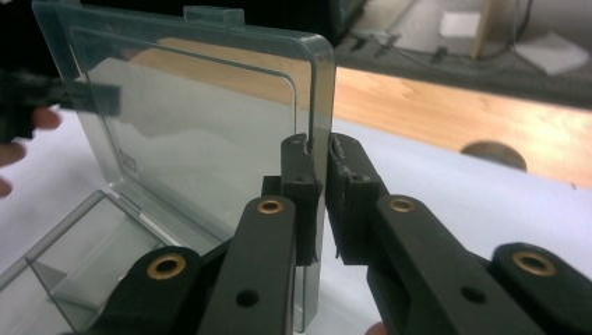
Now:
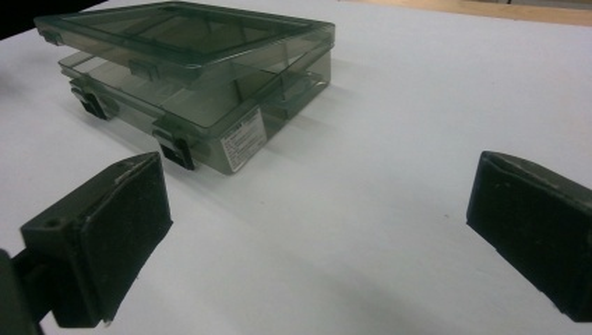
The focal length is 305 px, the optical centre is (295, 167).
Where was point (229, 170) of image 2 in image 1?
out of view
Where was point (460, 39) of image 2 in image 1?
[499, 234]
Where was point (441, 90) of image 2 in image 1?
out of view
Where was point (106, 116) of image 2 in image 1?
out of view
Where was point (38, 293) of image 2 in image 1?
on the gripper
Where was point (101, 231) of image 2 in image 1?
on the gripper
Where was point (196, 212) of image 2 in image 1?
out of view
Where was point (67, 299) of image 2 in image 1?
on the gripper
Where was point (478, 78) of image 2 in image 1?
out of view
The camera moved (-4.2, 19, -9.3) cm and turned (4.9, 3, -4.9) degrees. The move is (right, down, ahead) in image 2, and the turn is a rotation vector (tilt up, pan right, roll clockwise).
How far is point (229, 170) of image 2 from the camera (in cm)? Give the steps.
In image 1: out of view, so can't triangulate
Depth by eye ≈ 19.1 cm
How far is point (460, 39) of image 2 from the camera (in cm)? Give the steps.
In image 1: (499, 234)
Lens distortion: small
With the camera's turn undone = (499, 234) rotated by (-4.9, -3, 4.9) degrees = (474, 276)
Shift in y = 276 - 39 = 237 px
Pixels from centre = 276 - 167 = 109 px
Depth = (focal length · move down - pixels from centre · move ahead) / shift = (305 · 19 - 109 · (-9.3)) / 237 = (5795 - (-1013.7)) / 237 = 6808.7 / 237 = 28.7 cm
